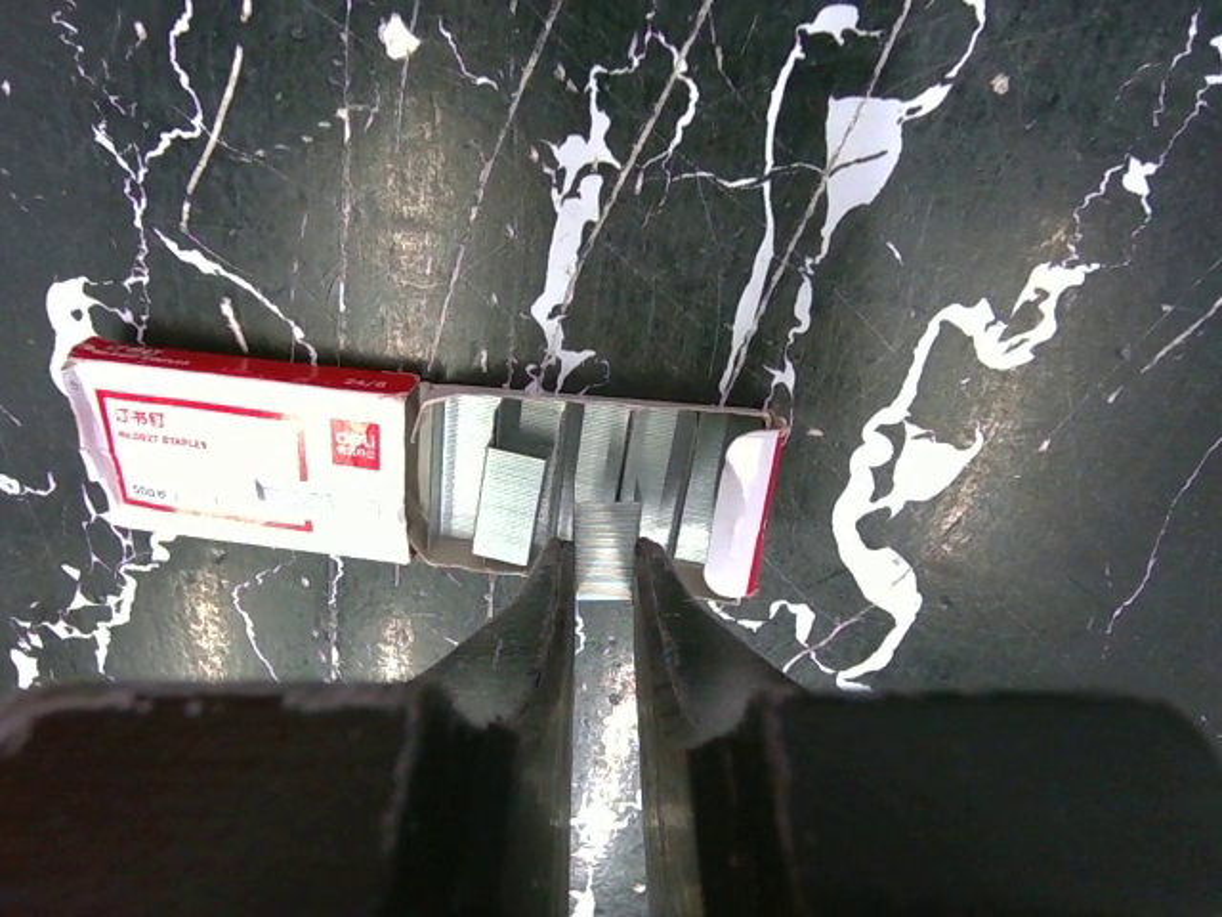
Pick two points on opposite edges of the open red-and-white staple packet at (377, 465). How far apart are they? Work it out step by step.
Real size: about 13.9 cm
Edges: (79, 433), (768, 508)
Size in the image = sqrt((768 - 79)^2 + (508 - 433)^2) = 693 px
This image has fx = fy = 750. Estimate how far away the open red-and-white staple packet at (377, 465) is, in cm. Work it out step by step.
Distance from the camera = focal length * real size / size in the image = 750 * 13.9 / 693 = 15.0 cm
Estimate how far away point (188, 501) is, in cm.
15.6
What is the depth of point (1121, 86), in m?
0.117
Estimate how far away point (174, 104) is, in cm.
13.4
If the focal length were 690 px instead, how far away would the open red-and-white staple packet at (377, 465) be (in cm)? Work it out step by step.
Distance from the camera = focal length * real size / size in the image = 690 * 13.9 / 693 = 13.8 cm
